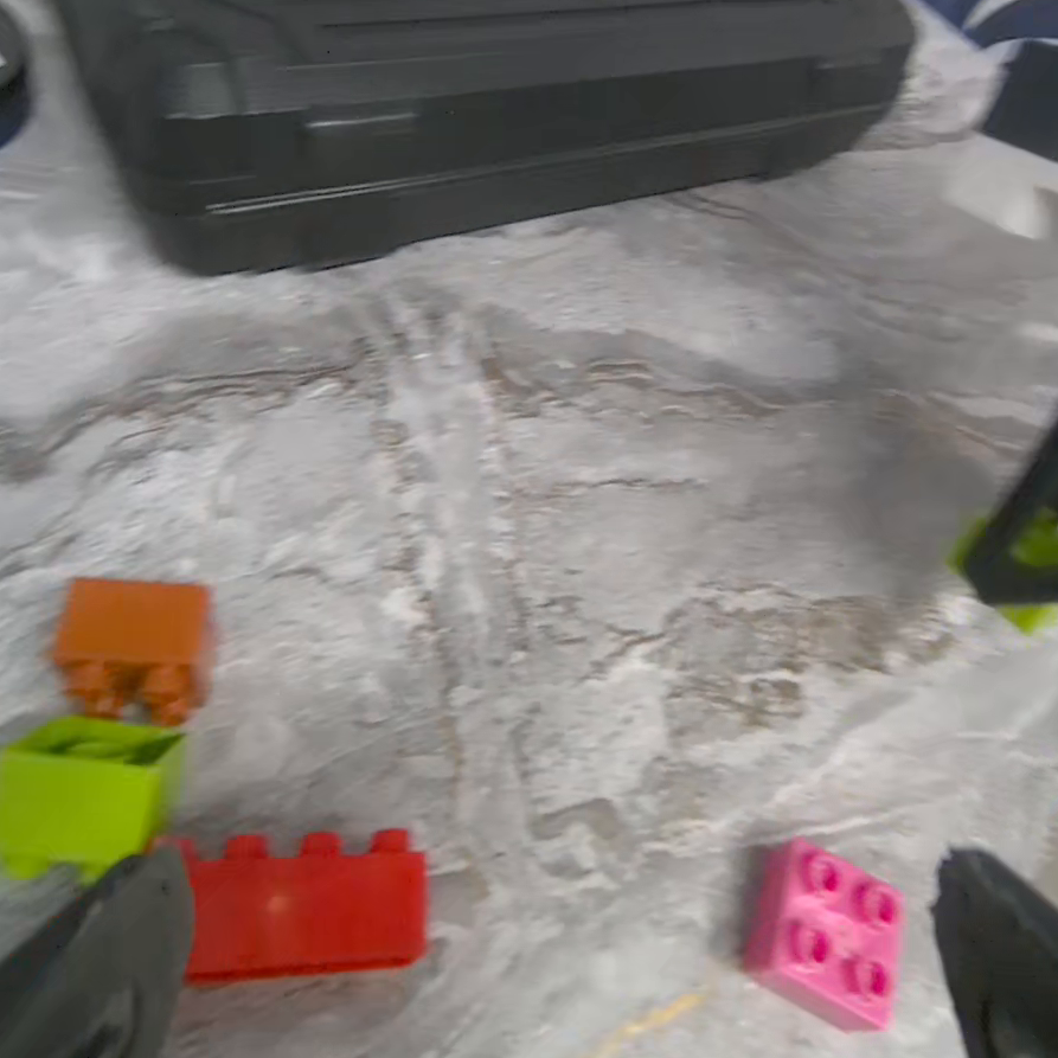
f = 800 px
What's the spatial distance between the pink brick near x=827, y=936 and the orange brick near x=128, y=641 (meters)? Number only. 0.187
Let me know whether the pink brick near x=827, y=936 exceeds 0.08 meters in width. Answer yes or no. no
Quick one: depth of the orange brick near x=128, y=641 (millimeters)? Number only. 188
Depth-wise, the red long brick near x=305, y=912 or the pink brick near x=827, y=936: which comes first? red long brick
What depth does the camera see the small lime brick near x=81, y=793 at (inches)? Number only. 6.6
